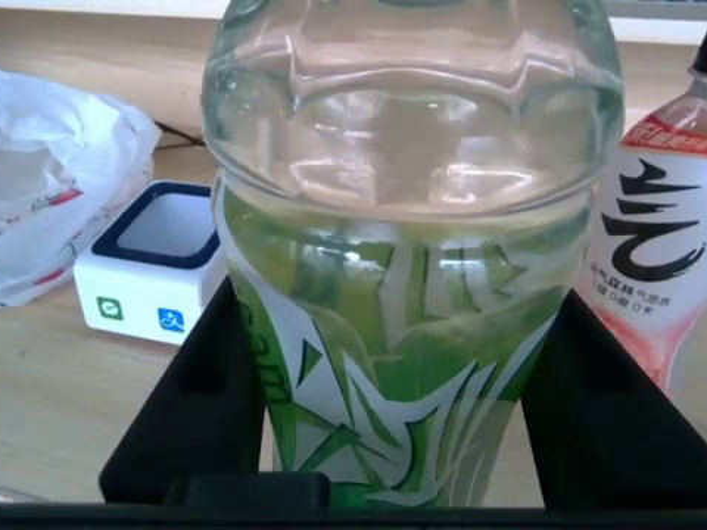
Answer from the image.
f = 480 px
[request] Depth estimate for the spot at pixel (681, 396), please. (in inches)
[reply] 12.5 in.
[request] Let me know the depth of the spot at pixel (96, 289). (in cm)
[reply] 32.4 cm.
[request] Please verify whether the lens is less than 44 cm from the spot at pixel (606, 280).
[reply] Yes.
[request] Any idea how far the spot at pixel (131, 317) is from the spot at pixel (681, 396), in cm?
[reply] 36.8 cm.
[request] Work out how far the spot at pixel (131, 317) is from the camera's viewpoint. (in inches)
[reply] 12.8 in.
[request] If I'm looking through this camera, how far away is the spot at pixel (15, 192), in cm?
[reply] 52.3 cm.
